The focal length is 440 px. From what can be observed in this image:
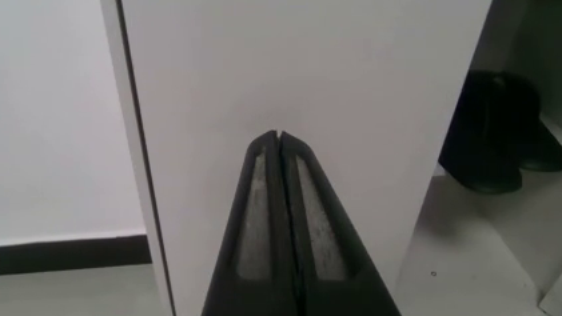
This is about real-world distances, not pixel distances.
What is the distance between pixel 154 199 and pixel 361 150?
16.8cm

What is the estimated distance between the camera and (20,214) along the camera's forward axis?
0.660 meters

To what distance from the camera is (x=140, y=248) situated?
28.90 inches

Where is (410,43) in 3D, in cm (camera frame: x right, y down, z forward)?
(8.7, -7.8, 30.7)

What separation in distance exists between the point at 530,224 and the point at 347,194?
0.379 m

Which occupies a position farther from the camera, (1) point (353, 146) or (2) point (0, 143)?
(2) point (0, 143)

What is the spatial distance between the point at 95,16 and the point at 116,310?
0.457m

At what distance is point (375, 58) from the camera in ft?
1.010

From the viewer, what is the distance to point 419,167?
38.2 cm

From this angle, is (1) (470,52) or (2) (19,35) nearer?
(1) (470,52)

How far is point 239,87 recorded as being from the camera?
0.297 m

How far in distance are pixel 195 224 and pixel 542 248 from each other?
484mm

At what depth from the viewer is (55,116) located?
1.894 feet

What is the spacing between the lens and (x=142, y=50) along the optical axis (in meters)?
0.264

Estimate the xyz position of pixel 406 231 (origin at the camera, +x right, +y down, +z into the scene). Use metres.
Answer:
(0.118, 0.070, 0.429)

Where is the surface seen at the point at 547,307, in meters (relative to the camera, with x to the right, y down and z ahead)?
(0.335, 0.189, 0.580)

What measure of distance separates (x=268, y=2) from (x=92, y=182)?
0.494 metres

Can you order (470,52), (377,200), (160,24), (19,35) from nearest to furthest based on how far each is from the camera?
(160,24) < (470,52) < (377,200) < (19,35)

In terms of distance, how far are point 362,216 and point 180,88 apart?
0.675 ft

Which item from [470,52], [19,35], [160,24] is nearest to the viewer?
[160,24]

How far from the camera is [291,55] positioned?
11.51 inches

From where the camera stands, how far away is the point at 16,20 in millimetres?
499

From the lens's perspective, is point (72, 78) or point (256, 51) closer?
point (256, 51)
